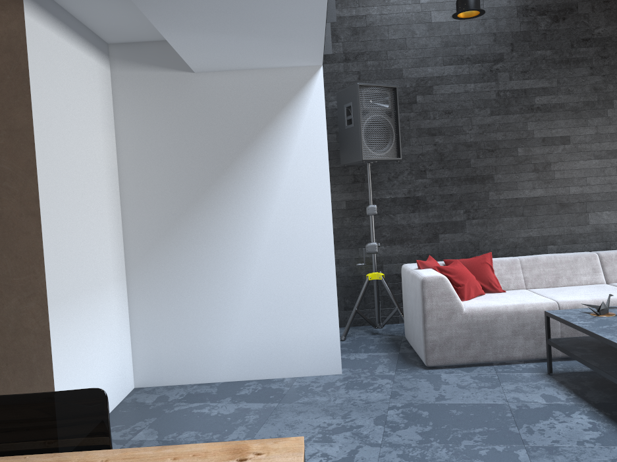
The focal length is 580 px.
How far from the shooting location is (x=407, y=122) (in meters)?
5.79

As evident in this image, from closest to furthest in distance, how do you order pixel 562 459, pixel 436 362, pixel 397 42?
pixel 562 459, pixel 436 362, pixel 397 42

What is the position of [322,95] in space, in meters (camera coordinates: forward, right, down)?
(4.19, 0.10, -0.98)

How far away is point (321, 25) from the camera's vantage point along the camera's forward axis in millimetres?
3255

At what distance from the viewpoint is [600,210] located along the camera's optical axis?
229 inches

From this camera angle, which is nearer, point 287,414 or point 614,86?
point 287,414

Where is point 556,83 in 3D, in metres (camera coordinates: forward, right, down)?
(5.77, 2.47, -1.47)

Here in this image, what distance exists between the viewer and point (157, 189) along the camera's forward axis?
4223 millimetres

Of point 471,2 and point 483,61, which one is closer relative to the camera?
point 471,2

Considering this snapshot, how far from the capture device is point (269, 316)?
4257 millimetres

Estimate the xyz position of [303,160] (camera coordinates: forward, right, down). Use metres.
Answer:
(4.21, -0.04, -0.51)

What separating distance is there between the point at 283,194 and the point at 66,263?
1567 millimetres

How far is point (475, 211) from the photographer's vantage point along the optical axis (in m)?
5.83

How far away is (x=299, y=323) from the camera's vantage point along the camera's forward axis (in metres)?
4.26

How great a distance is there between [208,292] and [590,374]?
2.68 metres

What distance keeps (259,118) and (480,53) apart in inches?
108

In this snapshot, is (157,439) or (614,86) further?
(614,86)

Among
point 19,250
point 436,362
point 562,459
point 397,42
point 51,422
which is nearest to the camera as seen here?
point 51,422

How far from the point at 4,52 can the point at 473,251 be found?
4.44 m

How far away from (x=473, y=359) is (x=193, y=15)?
117 inches

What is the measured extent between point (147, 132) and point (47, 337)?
1740 millimetres

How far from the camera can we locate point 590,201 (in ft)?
19.1

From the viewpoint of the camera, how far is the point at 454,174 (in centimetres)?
581
